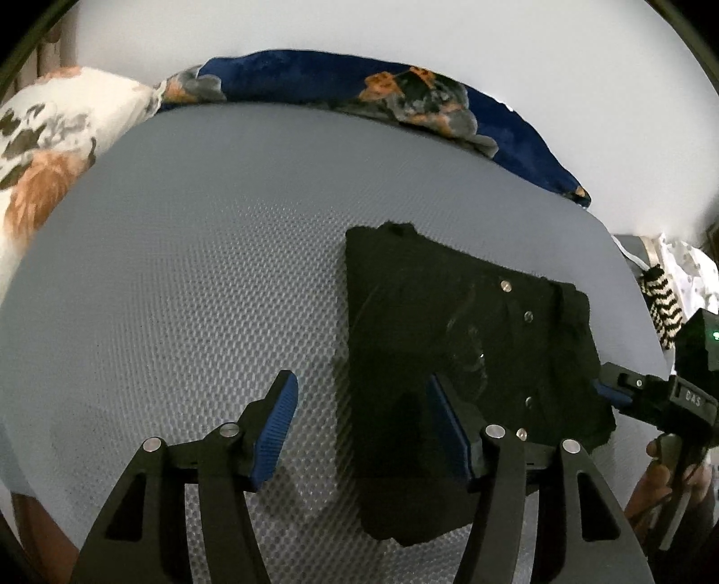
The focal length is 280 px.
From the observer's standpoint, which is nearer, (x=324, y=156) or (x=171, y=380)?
(x=171, y=380)

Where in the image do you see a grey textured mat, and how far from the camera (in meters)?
(180, 270), 0.195 meters

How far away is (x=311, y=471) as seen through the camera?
14.7 cm

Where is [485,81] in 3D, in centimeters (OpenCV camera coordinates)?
(26.1, -47.3, 40.1)

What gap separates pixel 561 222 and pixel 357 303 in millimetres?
490

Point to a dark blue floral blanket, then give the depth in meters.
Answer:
(405, 90), 0.382 meters

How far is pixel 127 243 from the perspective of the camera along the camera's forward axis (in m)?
0.19

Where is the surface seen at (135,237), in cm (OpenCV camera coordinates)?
(-22.0, -6.6, 19.8)

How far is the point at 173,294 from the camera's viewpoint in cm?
18.3

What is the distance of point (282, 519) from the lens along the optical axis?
4.98 inches

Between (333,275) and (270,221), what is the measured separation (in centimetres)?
8.4

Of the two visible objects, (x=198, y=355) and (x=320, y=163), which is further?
(x=320, y=163)

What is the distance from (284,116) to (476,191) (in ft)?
1.09

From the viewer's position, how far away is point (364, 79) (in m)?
0.36

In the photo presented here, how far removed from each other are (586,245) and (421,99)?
0.43m

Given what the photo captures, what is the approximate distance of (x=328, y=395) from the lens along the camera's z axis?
0.576 ft

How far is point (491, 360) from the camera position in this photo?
0.17 metres

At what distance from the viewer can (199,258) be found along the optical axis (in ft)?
0.67

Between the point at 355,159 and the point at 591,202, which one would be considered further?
the point at 591,202
